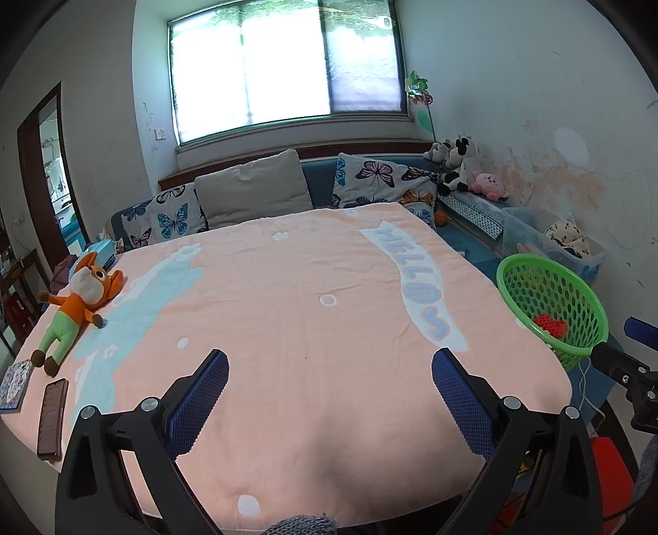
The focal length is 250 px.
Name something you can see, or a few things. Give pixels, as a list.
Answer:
- orange plush toy (78,301)

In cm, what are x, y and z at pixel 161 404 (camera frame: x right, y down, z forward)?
(-5.5, 4.1, 6.3)

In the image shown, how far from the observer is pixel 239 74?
1.491 metres

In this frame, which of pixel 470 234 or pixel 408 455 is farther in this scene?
pixel 470 234

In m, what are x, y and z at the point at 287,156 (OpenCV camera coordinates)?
(-0.214, -0.648, 1.205)

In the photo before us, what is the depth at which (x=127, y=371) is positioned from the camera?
0.271 m

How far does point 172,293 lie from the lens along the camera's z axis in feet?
1.417

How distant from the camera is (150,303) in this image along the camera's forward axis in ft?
1.347

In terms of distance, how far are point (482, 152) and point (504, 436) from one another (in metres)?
1.598

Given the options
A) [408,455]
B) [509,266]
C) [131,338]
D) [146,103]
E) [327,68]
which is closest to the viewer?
[408,455]

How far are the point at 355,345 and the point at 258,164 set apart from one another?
1.197 metres

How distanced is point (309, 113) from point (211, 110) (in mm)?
849

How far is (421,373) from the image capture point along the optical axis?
0.253 metres

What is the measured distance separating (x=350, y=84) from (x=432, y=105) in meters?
0.719

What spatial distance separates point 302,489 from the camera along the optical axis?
161 millimetres

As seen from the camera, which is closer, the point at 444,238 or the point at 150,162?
the point at 444,238

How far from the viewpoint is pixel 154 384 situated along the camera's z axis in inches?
10.15

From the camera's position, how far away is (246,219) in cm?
124.7
